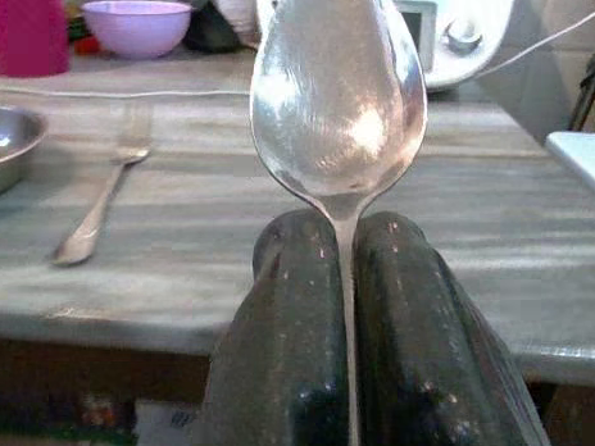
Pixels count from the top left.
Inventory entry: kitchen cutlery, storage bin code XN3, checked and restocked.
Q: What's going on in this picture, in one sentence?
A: Two dark gripper fingers hold a shiny metal spoon in front of a grey streaked countertop, with a fork lying on it and bowls and a white appliance around it.
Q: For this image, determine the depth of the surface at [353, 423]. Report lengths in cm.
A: approx. 7.1 cm
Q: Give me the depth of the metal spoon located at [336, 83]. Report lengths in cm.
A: approx. 12.0 cm
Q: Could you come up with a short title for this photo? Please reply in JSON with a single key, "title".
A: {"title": "Gripper Holding a Spoon at a Kitchen Counter"}
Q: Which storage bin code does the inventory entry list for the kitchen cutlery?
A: The entry lists storage bin code XN3.
